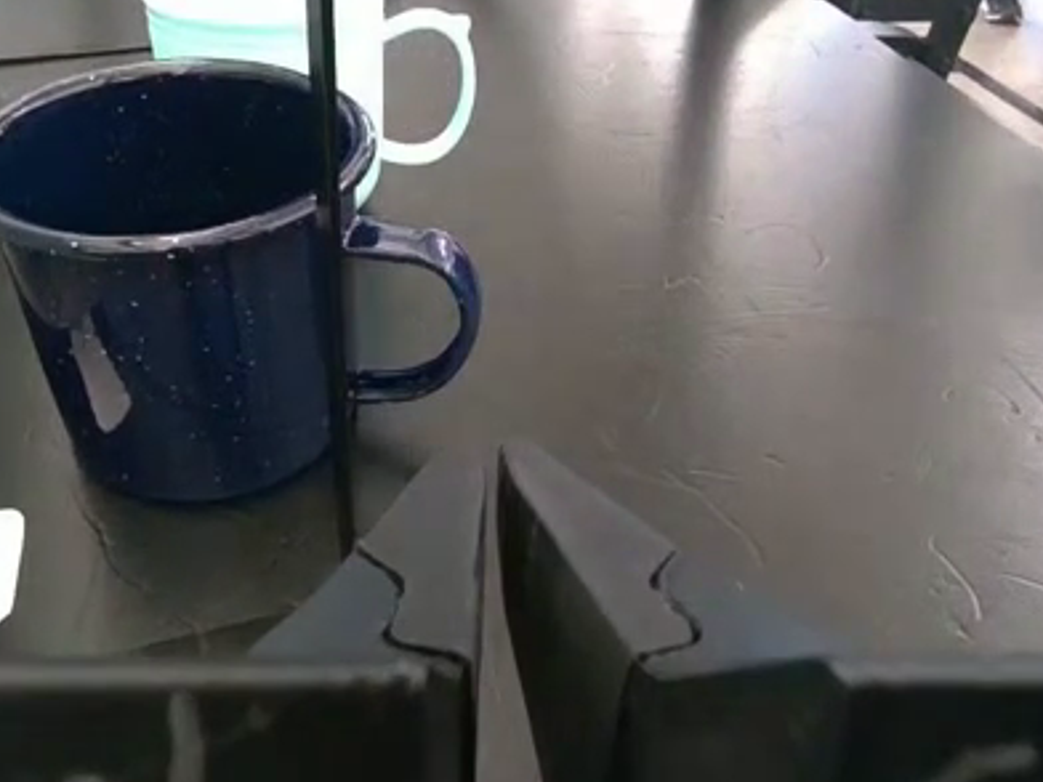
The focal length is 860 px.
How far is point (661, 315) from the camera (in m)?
0.31
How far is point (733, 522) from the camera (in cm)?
23.7
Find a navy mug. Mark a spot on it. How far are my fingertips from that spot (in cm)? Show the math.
Where the fingertips would meet: at (490, 487), depth ~ 11.0 cm
Navy mug: at (192, 272), depth ~ 18.7 cm
Forward = object depth - fingertip depth = 18.7 - 11.0 = 7.7 cm
Right of the fingertips ~ -5.7 cm
Down from the fingertips ~ -3.3 cm
Straight-line distance = sqrt(forward**2 + right**2 + down**2) = sqrt(7.7**2 + (-5.7)**2 + (-3.3)**2) = 10.1 cm
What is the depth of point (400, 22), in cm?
31.5
